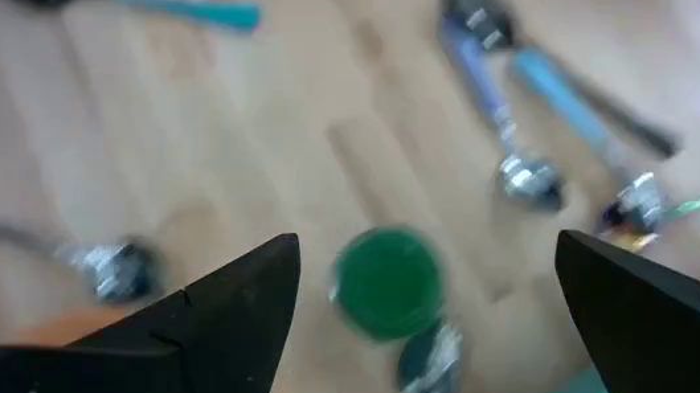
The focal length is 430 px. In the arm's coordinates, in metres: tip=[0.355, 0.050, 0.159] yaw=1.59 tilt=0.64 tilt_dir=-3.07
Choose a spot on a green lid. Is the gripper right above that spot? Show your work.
Green lid: at (389, 282)
Going straight down, the gripper lands at: (430, 273)
Gap right in the picture ≈ -0.016 m
Gap up in the picture ≈ -0.004 m
Picture right, in the arm's axes = (cos(yaw), sin(yaw)) = (cos(1.59), sin(1.59)) = (-0.019, 1.000)
Picture up, in the arm's axes = (-sin(yaw), cos(yaw)) = (-1.000, -0.019)
Move = gap right · picture right + gap up · picture up = -0.016 · (-0.019, 1.000) + (-0.004) · (-1.000, -0.019) = (0.004, -0.016) m
New position = tip + move = (0.355, 0.050) + (0.004, -0.016) = (0.359, 0.034) m
Distance to move = √(0.004² + (-0.016)²) = 0.016 m
Lined up (within 0.02 m)? 0.016 < 0.02, so yes
